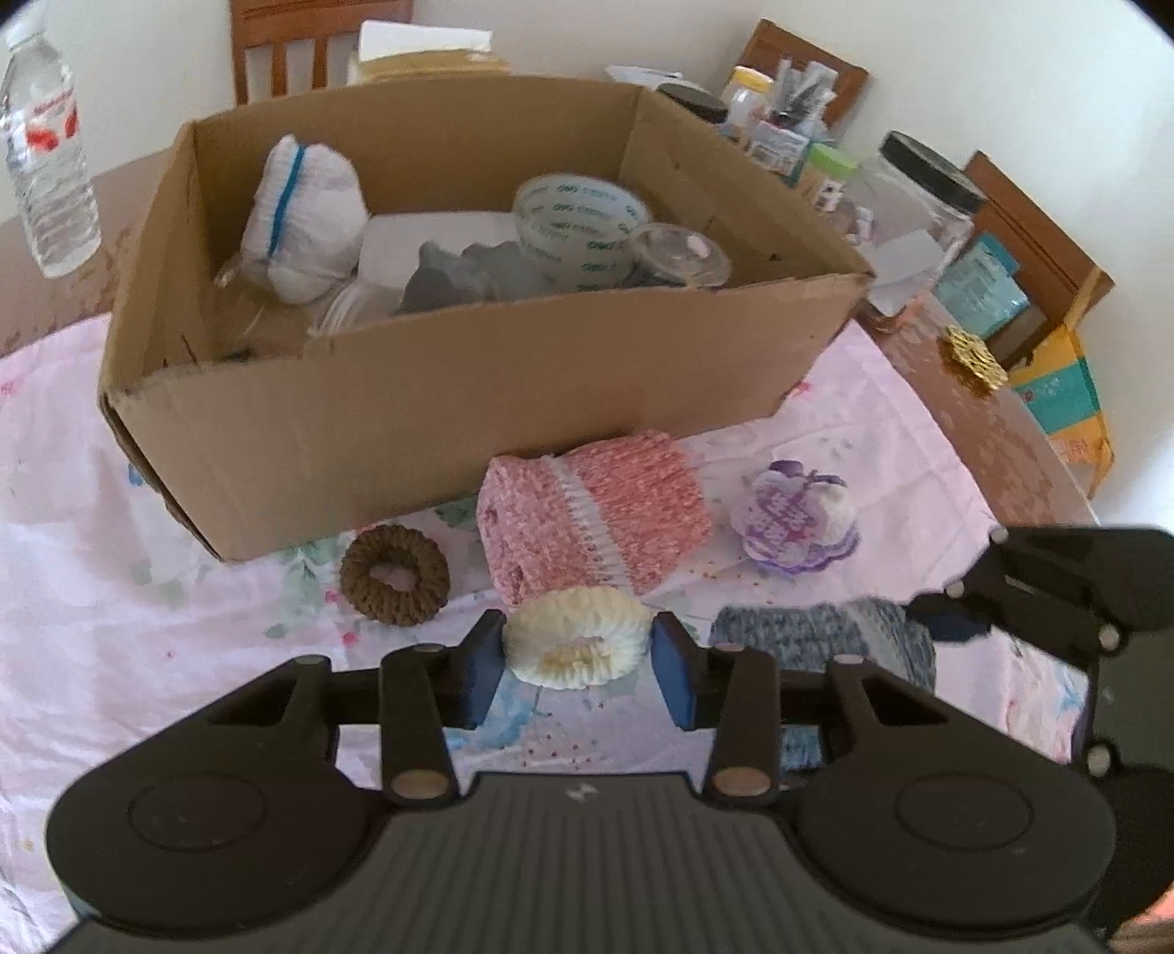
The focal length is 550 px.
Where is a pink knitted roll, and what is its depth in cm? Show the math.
Pixel: (617, 511)
Edge pixels: (482, 540), (703, 503)
Apparent size = sqrt((703 - 482)^2 + (540 - 503)^2) = 224 px
True size: about 8.7 cm
Depth = focal length * true size / apparent size = 550 * 8.7 / 224 = 21.4 cm
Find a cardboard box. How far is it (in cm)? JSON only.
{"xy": [385, 422], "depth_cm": 15.6}
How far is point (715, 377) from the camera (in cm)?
22.0
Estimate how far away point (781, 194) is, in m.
0.235
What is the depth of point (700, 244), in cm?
23.7
